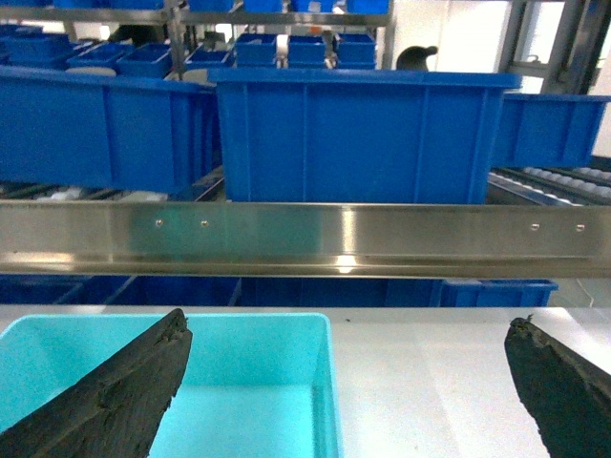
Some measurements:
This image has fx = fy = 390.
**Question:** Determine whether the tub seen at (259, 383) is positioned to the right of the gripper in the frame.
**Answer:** No.

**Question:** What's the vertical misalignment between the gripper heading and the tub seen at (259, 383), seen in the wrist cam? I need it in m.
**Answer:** down by 0.288

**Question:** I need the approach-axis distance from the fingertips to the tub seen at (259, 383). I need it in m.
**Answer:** 0.211

